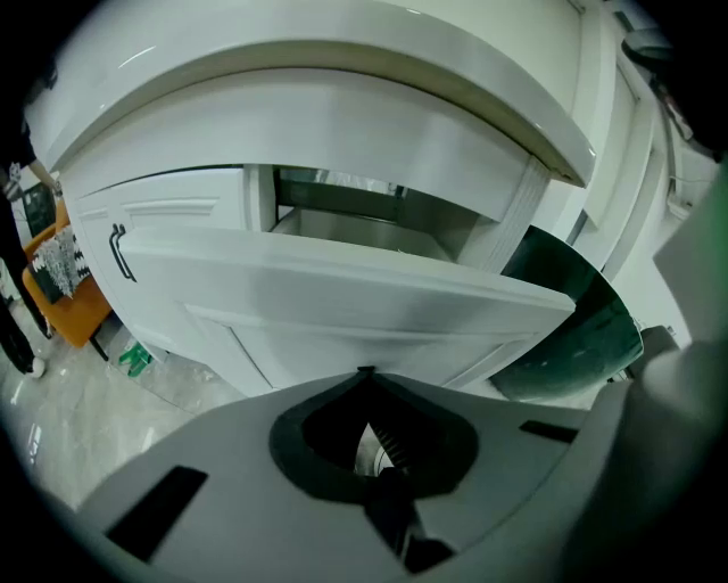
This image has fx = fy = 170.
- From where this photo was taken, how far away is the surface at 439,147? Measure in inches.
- about 4.8 in
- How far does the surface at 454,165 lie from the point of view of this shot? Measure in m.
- about 0.132 m
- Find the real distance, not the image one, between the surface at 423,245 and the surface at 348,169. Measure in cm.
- about 19.4 cm
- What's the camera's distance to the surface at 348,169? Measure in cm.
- about 13.6 cm
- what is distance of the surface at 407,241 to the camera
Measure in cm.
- about 29.4 cm
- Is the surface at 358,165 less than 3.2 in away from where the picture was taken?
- no
